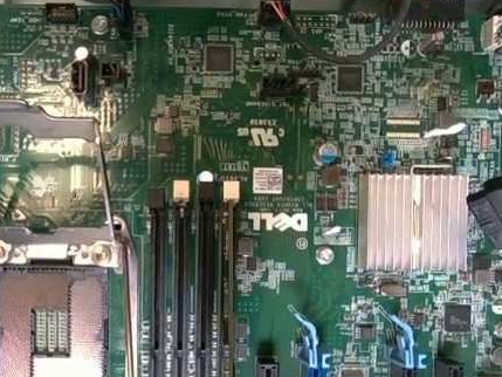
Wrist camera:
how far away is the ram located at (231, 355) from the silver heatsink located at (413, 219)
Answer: around 98 millimetres
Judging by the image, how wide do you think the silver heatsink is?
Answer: around 45 millimetres
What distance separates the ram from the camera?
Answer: around 202 millimetres
